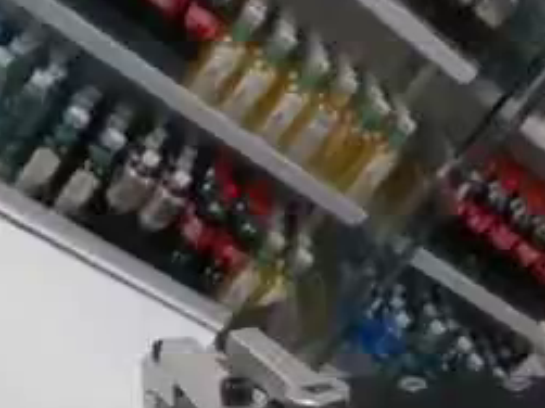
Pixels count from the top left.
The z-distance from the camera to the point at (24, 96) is 4.4ft.
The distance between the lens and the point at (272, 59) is 4.4ft.
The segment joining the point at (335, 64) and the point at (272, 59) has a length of 0.5ft.
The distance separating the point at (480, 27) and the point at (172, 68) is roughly 2.0ft.
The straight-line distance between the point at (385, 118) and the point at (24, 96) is 2.1ft.
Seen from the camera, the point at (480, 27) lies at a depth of 4.5ft.
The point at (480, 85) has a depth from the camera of 4.4ft.
